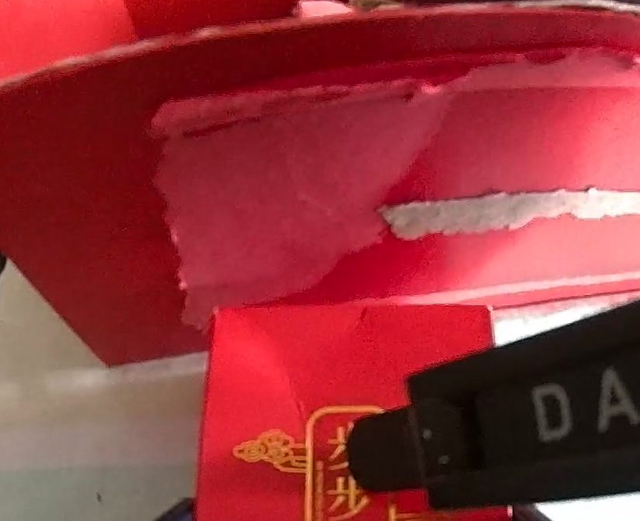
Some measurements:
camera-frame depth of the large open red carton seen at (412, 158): 0.135 m
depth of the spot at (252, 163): 0.131 m
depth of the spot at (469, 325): 0.146 m
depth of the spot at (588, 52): 0.110 m
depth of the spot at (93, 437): 0.192 m
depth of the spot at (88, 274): 0.157 m
